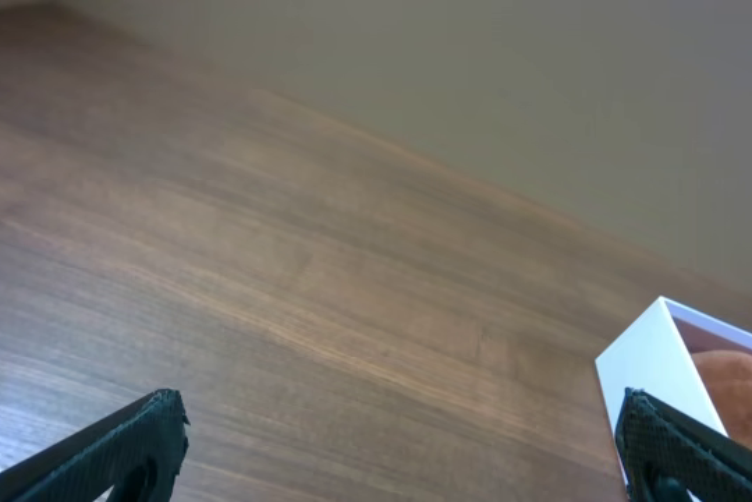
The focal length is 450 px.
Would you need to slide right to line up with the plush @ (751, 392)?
yes
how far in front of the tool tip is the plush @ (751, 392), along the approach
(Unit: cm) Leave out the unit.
18.4
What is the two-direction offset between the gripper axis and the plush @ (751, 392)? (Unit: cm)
26.1 to the right / 16.9 down
